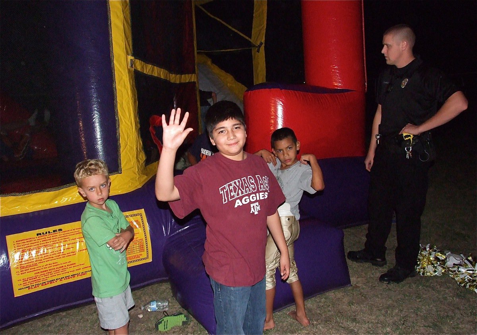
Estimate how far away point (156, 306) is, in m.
3.039
